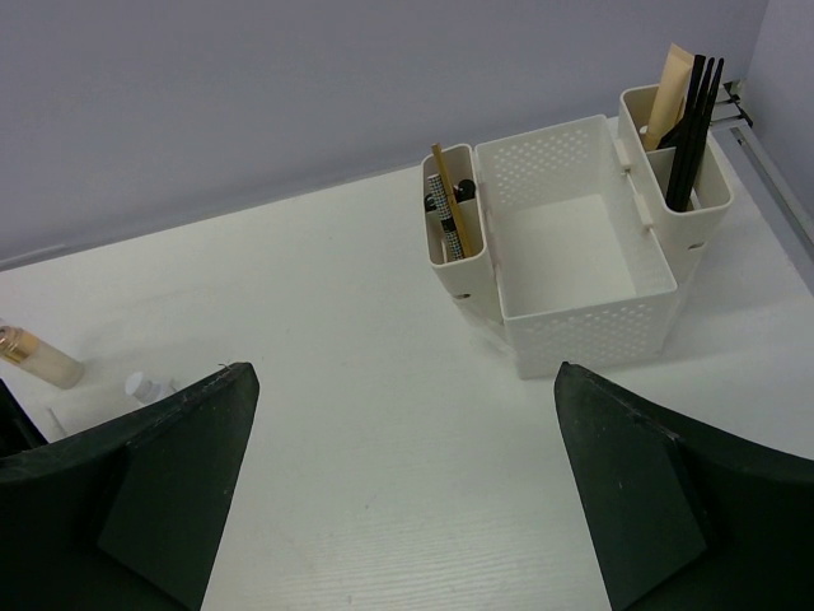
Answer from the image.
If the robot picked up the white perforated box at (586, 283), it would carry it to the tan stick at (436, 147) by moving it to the left in the frame.
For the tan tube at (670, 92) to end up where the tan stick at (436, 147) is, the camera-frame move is 17.3 cm to the left, 3.5 cm down and 2.3 cm forward.
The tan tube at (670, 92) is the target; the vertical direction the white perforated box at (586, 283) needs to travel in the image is up.
